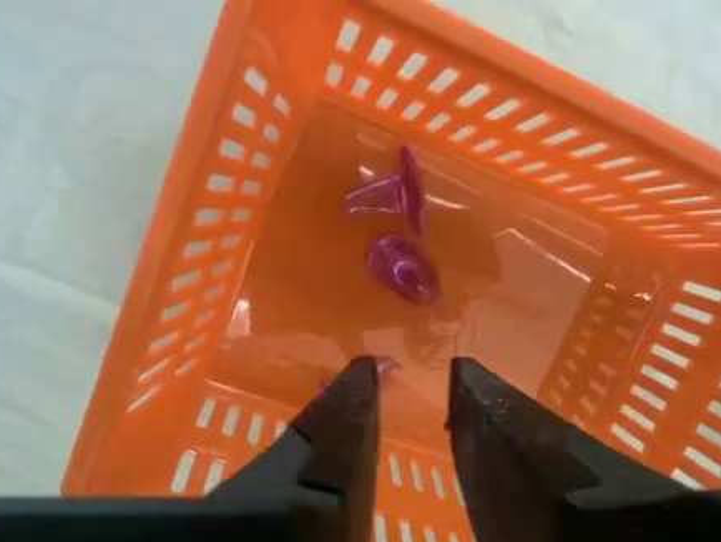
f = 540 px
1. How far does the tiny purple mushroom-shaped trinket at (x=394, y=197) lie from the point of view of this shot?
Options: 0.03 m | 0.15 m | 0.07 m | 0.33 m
0.15 m
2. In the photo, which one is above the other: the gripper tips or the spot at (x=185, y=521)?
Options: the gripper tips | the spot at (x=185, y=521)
the gripper tips
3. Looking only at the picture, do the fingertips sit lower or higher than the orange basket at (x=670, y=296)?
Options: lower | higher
lower
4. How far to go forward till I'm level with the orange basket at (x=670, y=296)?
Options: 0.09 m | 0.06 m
0.06 m
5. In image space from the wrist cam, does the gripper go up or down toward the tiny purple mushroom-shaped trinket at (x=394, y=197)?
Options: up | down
up
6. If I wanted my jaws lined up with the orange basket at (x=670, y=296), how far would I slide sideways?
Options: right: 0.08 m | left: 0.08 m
right: 0.08 m
